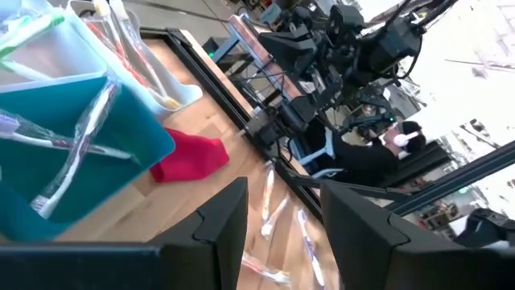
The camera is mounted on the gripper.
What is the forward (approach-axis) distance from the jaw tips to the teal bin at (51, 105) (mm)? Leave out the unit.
174
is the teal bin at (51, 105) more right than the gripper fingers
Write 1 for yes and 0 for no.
0
